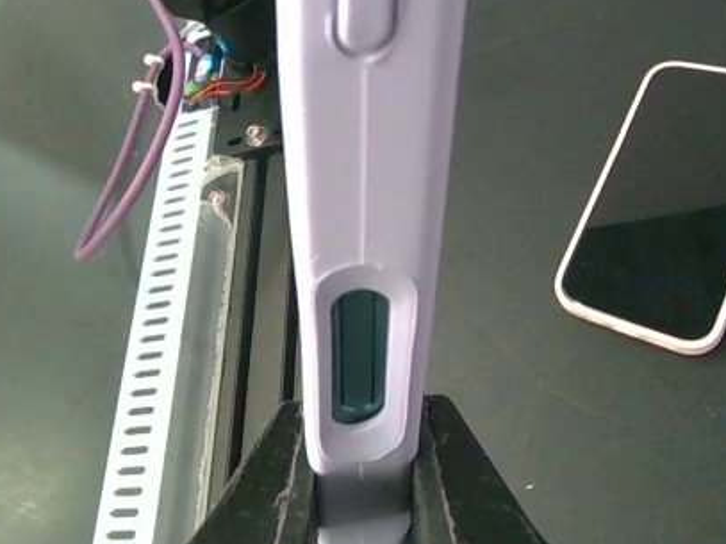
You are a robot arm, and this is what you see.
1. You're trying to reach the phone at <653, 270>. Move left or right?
right
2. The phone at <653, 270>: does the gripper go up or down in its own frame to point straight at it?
down
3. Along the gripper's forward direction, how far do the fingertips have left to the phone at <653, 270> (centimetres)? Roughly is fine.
21 centimetres
